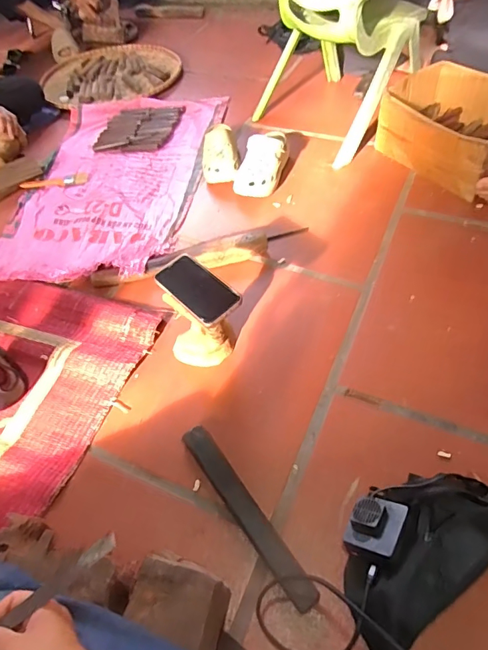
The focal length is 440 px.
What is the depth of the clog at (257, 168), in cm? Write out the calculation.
Opposite edges: (273, 130), (250, 197)
Real size: about 18.1 cm
Size in pixels = sqrt((273 - 250)^2 + (197 - 130)^2) = 71 px
Depth = focal length * real size / size in pixels = 440 * 18.1 / 71 = 112.2 cm
